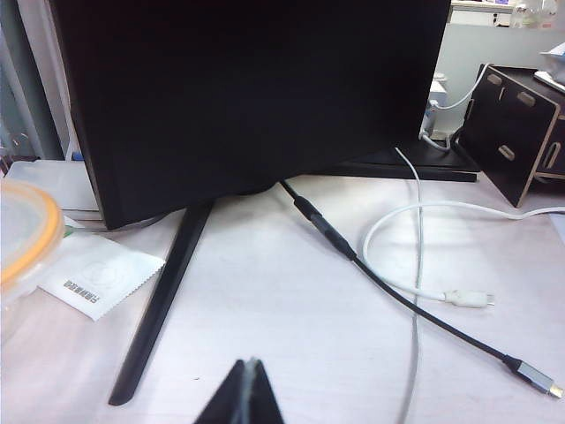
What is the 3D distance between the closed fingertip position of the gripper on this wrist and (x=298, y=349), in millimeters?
190

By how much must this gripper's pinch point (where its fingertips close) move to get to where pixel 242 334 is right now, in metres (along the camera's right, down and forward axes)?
(-0.024, 0.048, 0.189)

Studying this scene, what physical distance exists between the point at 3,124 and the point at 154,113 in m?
0.215

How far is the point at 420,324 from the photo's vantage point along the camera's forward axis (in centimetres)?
30.1

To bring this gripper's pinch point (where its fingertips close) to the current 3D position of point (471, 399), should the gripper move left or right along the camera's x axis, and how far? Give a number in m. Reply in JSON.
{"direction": "right", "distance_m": 0.122}

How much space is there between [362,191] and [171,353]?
0.292m

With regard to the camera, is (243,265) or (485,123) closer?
(243,265)

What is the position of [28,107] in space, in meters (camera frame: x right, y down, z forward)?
(-0.250, -0.101, 0.384)

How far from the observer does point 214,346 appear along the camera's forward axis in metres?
0.273

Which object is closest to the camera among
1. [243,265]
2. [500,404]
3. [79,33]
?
[79,33]

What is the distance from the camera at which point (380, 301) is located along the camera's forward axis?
1.049ft

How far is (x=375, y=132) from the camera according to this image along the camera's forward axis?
0.438 metres

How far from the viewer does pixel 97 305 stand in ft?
0.968

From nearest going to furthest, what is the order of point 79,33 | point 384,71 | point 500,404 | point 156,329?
1. point 79,33
2. point 500,404
3. point 156,329
4. point 384,71

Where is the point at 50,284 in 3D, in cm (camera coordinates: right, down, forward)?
(-18.1, 5.4, 30.5)

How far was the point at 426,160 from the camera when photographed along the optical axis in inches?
21.82

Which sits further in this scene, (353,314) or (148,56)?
(353,314)

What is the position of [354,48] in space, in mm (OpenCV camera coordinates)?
(57, -145, 355)

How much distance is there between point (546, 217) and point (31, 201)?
49.3 cm

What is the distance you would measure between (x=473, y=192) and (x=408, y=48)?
19.8 centimetres

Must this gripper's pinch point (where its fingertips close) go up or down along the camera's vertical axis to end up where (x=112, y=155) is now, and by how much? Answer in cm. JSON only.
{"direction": "up", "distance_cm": 7.7}

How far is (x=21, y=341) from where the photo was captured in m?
0.267

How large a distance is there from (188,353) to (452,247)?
262 mm

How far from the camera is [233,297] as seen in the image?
31.4cm

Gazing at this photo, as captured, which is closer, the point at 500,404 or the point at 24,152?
the point at 500,404

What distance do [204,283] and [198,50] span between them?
0.575ft

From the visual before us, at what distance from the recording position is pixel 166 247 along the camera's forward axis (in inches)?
13.98
